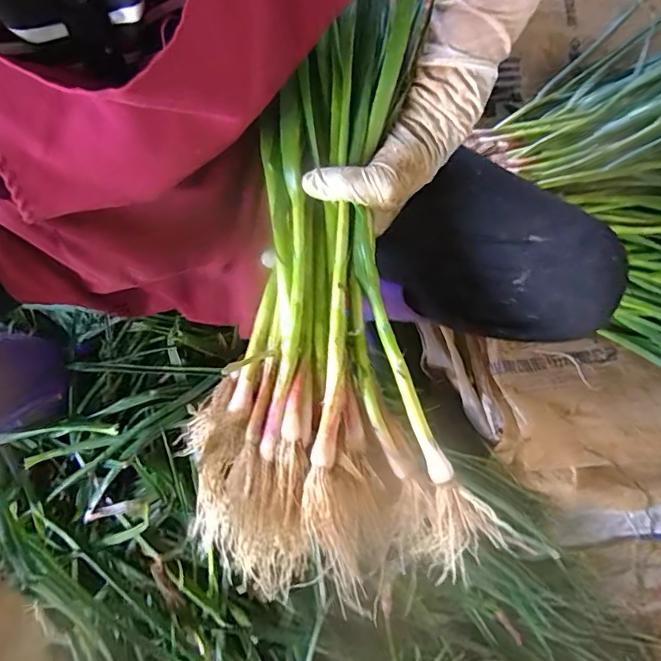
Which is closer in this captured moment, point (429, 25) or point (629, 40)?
point (429, 25)

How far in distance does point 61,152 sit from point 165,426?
1.222 feet

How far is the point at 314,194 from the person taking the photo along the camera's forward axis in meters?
0.35

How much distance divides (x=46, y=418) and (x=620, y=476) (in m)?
0.72

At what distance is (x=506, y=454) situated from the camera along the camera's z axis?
27.96 inches

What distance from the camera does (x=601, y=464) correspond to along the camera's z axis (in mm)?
708

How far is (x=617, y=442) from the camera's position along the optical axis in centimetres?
71.7

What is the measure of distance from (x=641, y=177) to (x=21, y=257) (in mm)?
697

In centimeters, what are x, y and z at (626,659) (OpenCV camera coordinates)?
(38.9, 42.7, 76.2)

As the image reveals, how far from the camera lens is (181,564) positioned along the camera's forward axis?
594 millimetres

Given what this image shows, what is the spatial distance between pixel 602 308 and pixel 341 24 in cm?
28.2

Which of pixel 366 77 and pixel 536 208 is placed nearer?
pixel 366 77

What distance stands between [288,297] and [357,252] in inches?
2.24

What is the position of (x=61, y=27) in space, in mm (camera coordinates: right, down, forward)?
(-121, -136, 211)

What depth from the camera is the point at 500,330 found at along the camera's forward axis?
0.43 metres

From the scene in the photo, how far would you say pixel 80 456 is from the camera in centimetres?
58.9

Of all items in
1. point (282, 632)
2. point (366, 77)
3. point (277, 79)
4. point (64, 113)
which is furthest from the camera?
point (282, 632)

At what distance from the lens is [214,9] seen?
0.719ft

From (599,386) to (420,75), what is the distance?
539 millimetres

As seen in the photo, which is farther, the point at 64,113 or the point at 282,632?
the point at 282,632

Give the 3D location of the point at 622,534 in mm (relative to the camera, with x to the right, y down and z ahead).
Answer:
(389, 267, 753)

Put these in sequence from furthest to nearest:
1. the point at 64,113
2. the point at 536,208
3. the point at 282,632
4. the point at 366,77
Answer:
the point at 282,632 → the point at 536,208 → the point at 366,77 → the point at 64,113

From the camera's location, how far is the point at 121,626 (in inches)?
23.87
